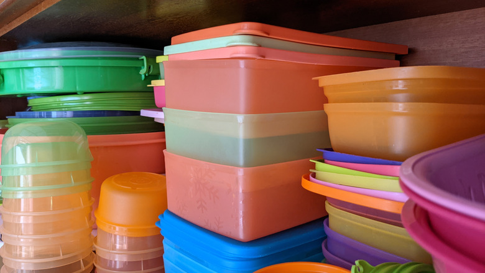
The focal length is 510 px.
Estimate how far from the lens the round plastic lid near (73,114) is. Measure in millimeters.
747mm.
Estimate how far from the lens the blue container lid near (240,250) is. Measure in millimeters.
478mm.
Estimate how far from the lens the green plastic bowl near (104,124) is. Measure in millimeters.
752mm.
